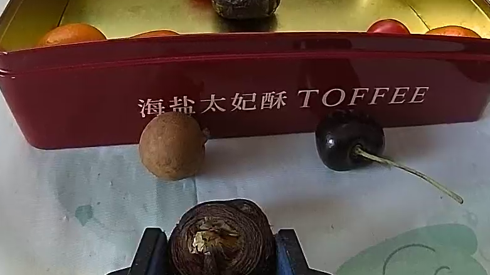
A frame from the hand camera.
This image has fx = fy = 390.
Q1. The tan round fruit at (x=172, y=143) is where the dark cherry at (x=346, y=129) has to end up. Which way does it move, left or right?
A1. left

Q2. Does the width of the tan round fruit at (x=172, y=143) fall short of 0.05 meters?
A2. yes

